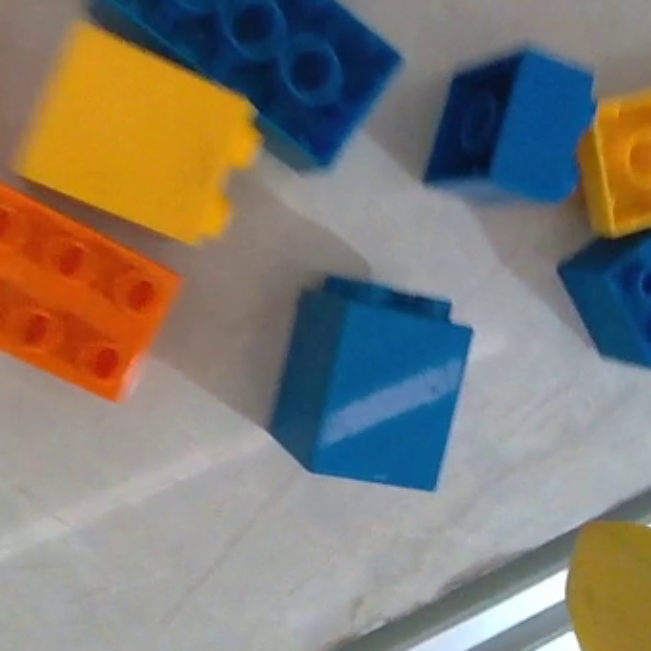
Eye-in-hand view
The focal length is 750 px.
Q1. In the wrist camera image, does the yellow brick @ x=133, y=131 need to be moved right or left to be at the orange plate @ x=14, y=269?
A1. left

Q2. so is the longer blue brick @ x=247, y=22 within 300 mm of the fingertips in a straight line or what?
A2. yes

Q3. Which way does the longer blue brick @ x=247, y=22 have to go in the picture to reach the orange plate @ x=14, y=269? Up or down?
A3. down

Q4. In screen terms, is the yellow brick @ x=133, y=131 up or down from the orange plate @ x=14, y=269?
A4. up

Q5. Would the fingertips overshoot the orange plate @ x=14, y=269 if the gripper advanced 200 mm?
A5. yes

